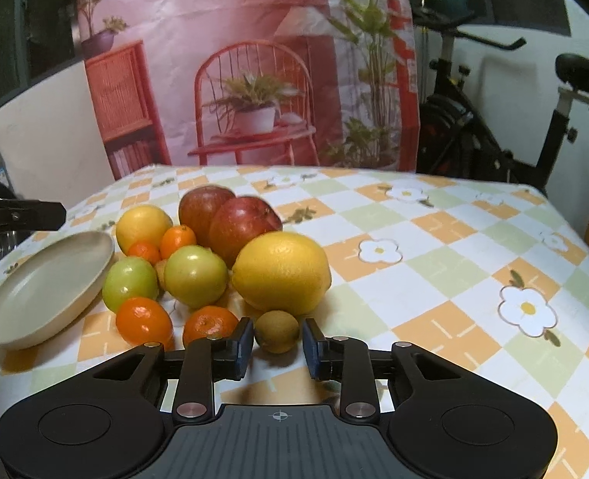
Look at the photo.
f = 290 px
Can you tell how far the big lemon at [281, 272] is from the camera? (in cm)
Approximately 16.4 cm.
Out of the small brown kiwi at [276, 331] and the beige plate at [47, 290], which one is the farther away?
The beige plate is the farther one.
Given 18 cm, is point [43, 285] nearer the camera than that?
no
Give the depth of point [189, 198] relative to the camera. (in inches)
It's 10.3 in away.
